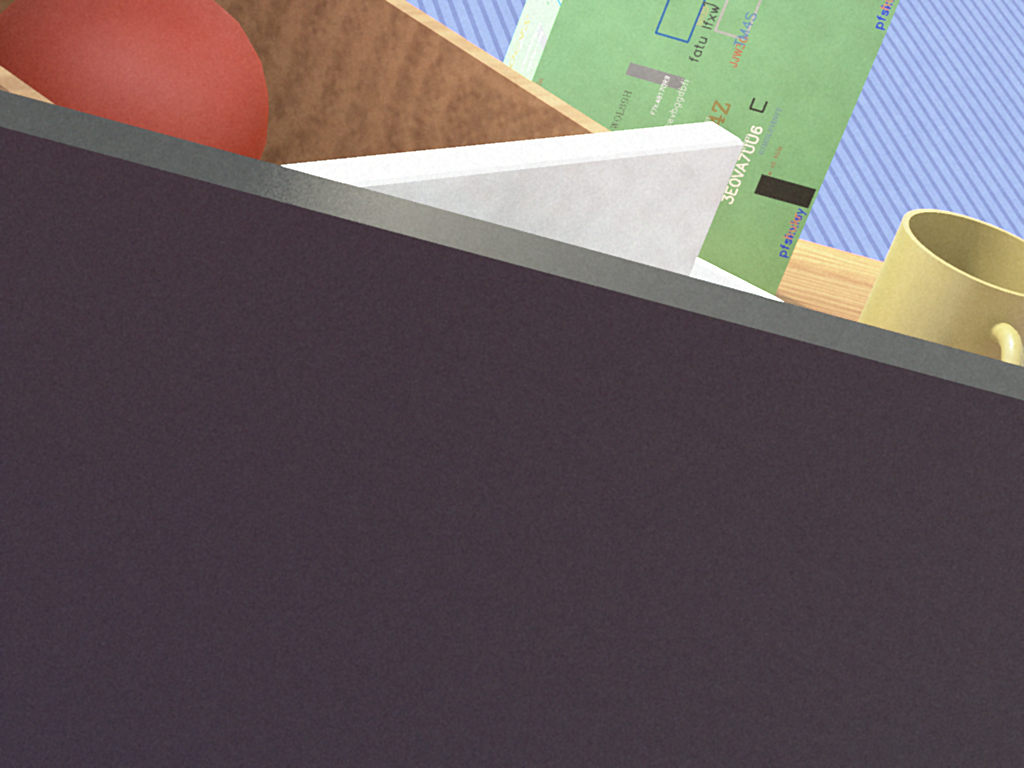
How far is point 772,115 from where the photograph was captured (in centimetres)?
171.6

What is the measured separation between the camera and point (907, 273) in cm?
163.0

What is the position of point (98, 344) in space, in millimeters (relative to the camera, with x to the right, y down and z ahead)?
(-88, -8, 742)

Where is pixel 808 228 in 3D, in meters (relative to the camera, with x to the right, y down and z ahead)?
(0.403, -0.211, 4.733)

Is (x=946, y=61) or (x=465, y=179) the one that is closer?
(x=465, y=179)

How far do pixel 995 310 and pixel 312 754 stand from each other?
2.848ft

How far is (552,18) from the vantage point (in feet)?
5.51

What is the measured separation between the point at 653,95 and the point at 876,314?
0.521 ft

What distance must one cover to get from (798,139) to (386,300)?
3.272 feet

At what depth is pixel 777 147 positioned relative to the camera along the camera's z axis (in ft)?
5.66

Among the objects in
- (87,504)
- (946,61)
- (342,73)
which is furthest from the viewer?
(946,61)

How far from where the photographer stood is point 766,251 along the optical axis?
5.744 ft

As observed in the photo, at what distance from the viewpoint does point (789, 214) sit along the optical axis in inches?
68.62

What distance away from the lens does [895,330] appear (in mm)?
1636

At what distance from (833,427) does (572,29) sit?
920mm

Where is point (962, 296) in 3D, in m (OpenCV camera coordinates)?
(0.209, -0.041, 1.614)

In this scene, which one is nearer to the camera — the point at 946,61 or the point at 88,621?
the point at 88,621

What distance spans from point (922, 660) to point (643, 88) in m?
0.91

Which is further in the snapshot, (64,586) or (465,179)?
(465,179)

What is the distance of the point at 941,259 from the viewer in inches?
63.72

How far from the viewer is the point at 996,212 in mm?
5083

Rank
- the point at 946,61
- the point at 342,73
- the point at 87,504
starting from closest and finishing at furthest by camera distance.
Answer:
the point at 87,504, the point at 342,73, the point at 946,61

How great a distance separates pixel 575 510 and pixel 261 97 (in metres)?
0.20
